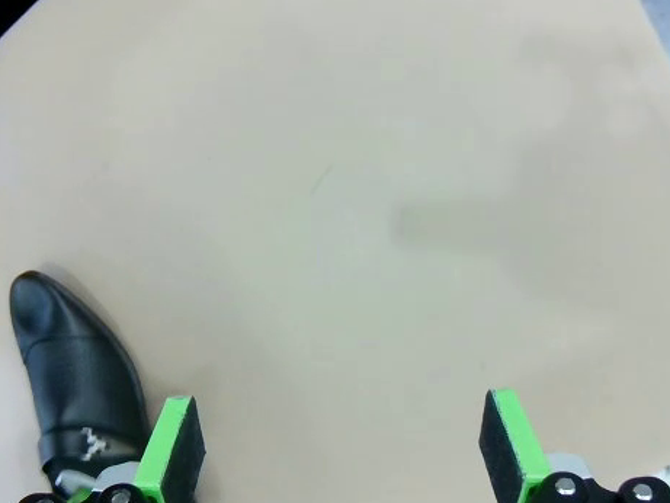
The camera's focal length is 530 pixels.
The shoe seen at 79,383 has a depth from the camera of 37.6 centimetres.
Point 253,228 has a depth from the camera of 38.2 centimetres.
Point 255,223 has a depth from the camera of 38.1 centimetres.
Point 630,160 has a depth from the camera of 31.7 centimetres.
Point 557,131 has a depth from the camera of 32.5 centimetres.
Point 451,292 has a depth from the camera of 35.8 centimetres.
